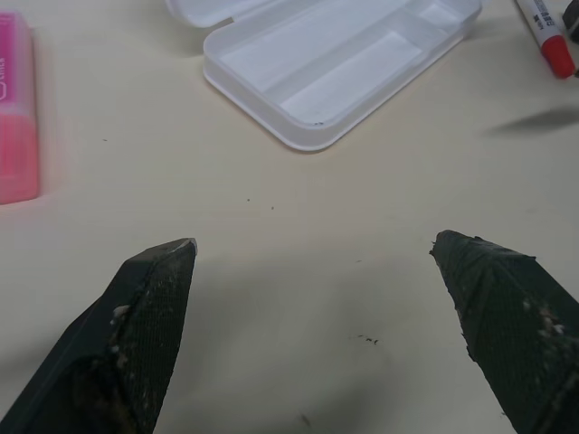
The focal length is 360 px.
**how about the red cap at (558, 58), is it farther than 40 cm from the camera
Answer yes or no.**
no

**Depth to pixel (441, 38), please. Measure in centimeters.**
22.7

**What's the range from the camera to pixel (334, 71)? Measure in centimeters.**
20.8

**Estimate depth: pixel (274, 244). Measure in centimeters.**
14.6

